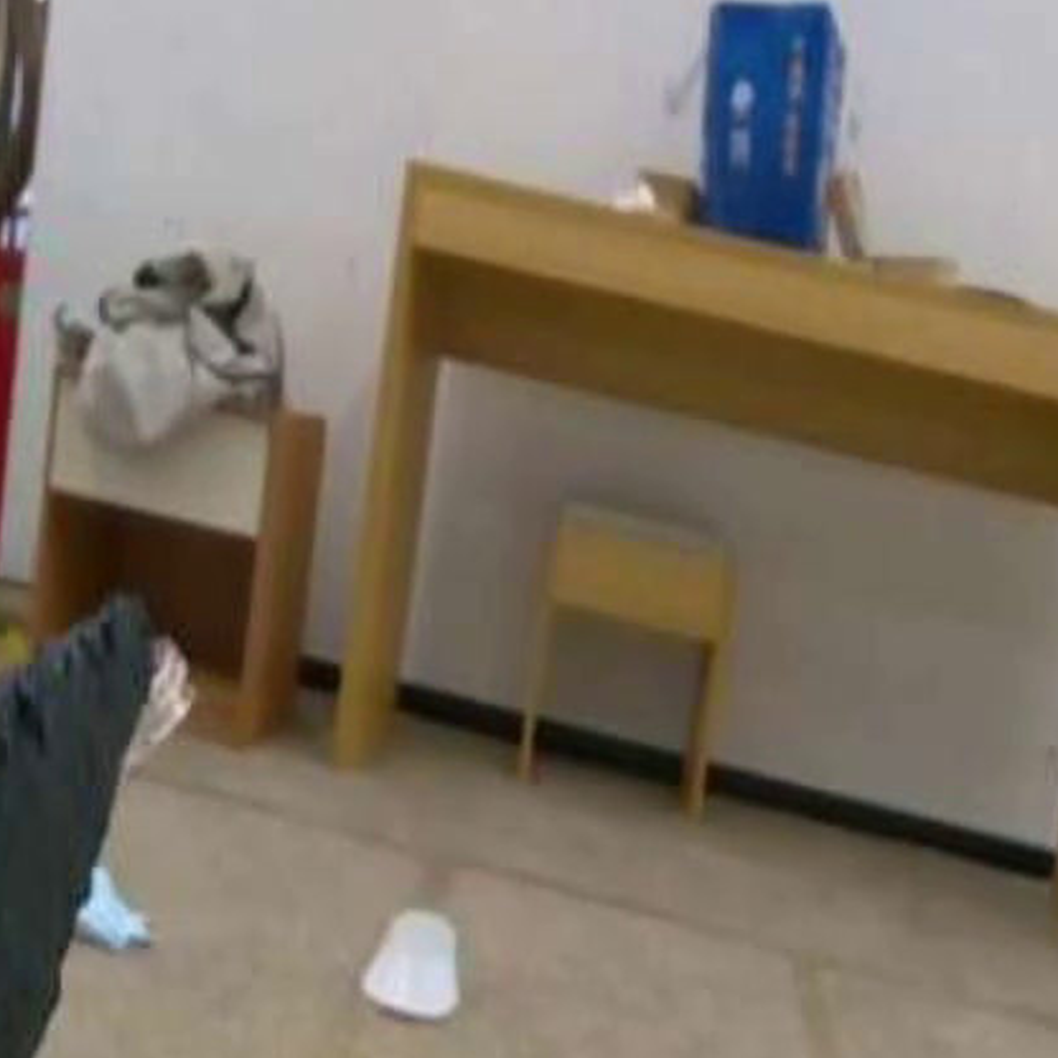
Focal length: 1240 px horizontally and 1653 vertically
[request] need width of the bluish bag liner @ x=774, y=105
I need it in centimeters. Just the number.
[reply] 21.7
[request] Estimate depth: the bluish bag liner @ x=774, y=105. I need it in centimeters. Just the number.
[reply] 203.2
